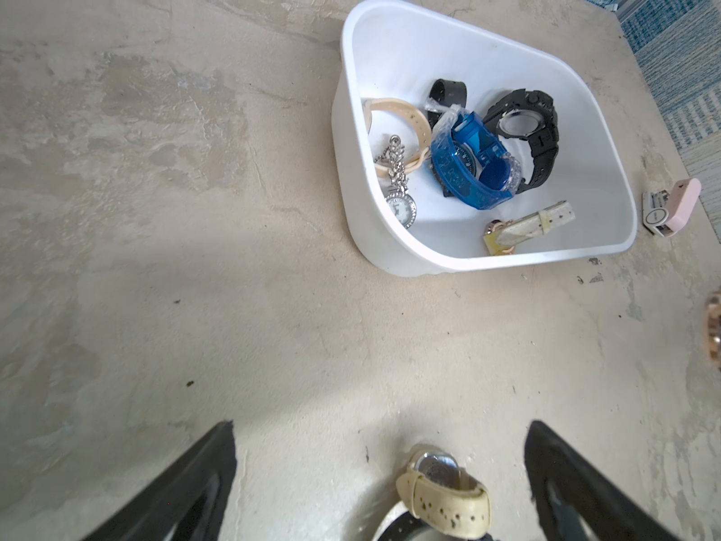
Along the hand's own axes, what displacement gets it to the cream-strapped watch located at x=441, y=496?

1.1 inches to the right, 2.5 inches down and 0.6 inches forward.

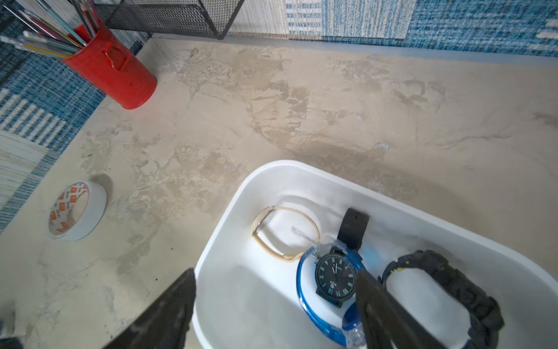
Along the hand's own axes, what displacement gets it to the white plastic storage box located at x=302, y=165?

0.9 inches to the right, 0.4 inches up and 4.3 inches forward.

